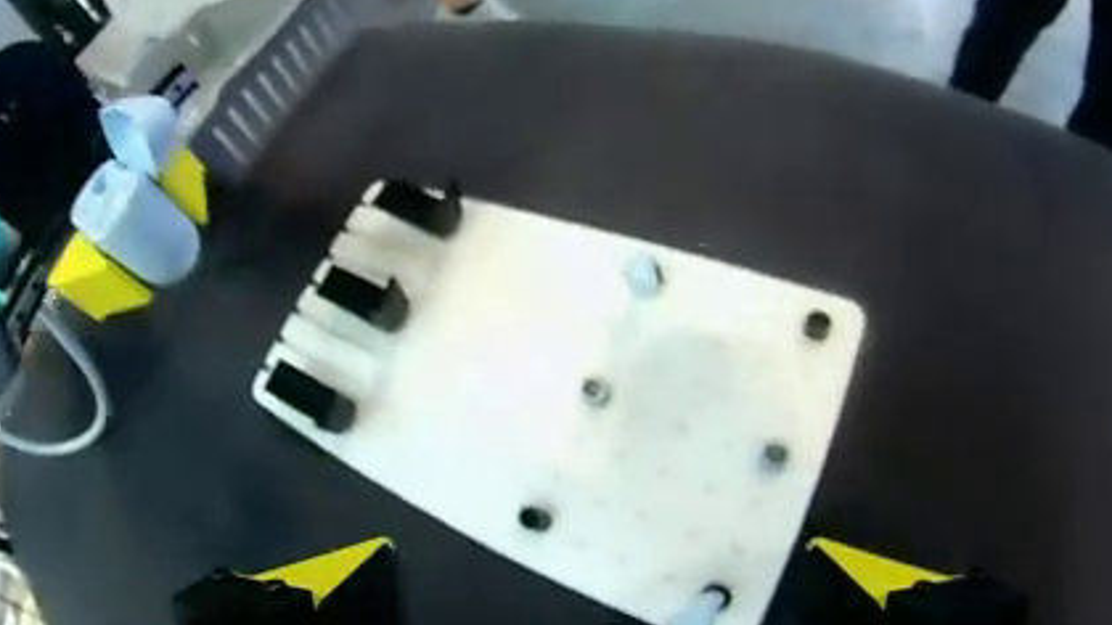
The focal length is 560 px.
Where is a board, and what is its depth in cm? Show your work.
Location: (581, 403)
Opposite edges: (489, 550), (615, 235)
Span in the image = sqrt((615 - 489)^2 + (550 - 235)^2) = 339 px
Actual span: about 15.9 cm
Depth = focal length * actual span / span in the image = 560 * 15.9 / 339 = 26.3 cm
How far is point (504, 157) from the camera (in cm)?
31.8
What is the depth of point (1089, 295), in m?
0.216
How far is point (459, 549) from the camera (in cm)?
23.3
